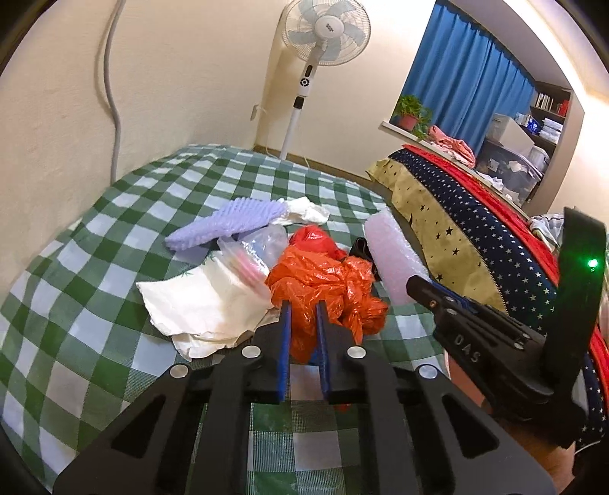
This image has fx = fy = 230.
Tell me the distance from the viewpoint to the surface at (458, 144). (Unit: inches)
The distance between the lens and the surface at (458, 144) is 54.5 inches.
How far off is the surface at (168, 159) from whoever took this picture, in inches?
The camera is separated from the surface at (168, 159) by 14.6 inches.
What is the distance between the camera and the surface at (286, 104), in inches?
The distance from the camera to the surface at (286, 104) comes out to 49.5 inches.
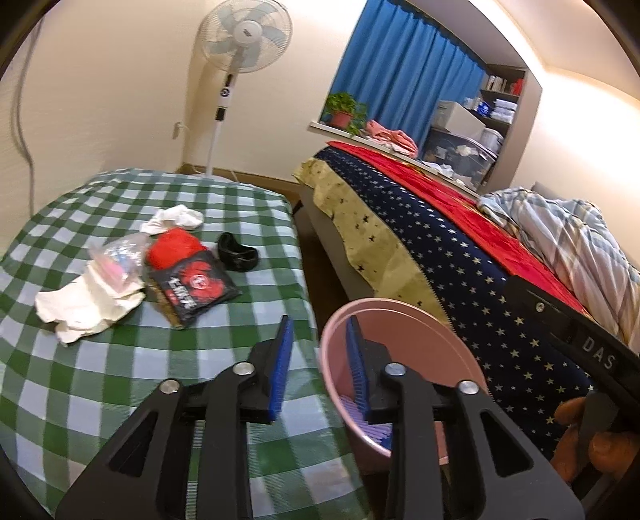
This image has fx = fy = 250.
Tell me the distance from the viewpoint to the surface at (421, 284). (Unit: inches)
The distance between the lens and the surface at (421, 284) is 16.5 inches.
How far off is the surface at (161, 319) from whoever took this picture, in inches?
The camera is separated from the surface at (161, 319) by 7.8 inches.
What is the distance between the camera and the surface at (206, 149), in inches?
The distance from the camera to the surface at (206, 149) comes out to 50.7 inches.
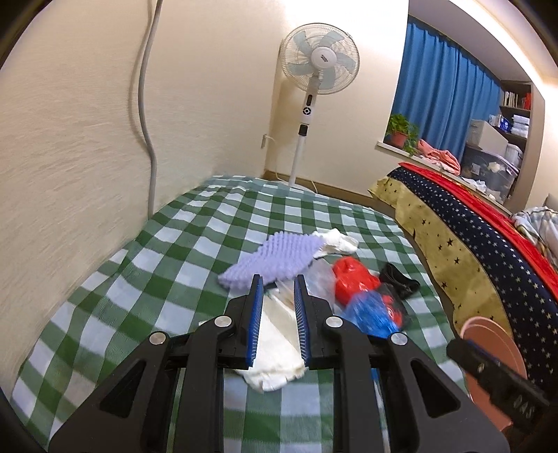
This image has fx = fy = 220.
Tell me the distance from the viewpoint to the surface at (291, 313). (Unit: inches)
The distance between the lens and the surface at (291, 313) is 7.8 inches.
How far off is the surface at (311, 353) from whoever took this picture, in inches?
The camera is separated from the surface at (311, 353) by 2.7 inches.
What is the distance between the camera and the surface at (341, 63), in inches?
The distance from the camera to the surface at (341, 63) comes out to 34.3 inches.
